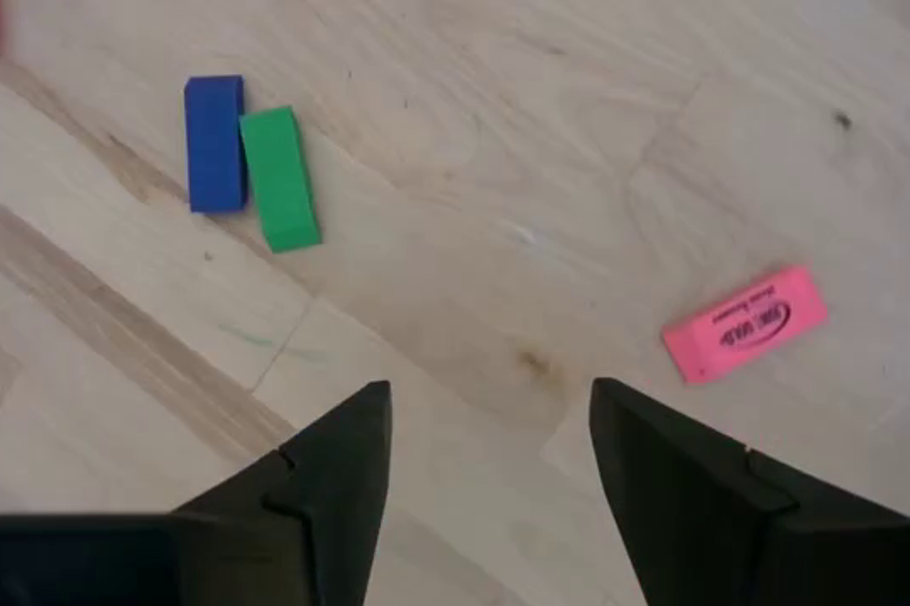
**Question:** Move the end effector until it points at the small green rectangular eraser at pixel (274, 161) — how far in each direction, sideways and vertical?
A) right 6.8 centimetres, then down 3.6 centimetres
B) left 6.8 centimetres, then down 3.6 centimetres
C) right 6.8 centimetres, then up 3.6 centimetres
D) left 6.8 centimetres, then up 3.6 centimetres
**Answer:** D) left 6.8 centimetres, then up 3.6 centimetres

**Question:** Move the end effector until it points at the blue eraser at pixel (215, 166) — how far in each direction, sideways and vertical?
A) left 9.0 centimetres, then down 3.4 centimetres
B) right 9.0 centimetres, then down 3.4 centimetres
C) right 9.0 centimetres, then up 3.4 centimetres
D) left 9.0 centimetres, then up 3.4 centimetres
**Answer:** D) left 9.0 centimetres, then up 3.4 centimetres

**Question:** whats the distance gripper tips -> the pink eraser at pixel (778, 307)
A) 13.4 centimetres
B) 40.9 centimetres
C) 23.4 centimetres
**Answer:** A) 13.4 centimetres

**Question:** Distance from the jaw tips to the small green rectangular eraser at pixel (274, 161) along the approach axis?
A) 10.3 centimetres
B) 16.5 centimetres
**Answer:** A) 10.3 centimetres

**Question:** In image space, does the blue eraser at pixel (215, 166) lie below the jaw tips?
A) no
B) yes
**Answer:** A) no

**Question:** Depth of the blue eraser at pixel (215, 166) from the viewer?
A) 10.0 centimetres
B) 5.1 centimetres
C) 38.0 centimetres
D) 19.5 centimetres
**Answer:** D) 19.5 centimetres

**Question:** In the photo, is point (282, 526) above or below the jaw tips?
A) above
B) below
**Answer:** B) below

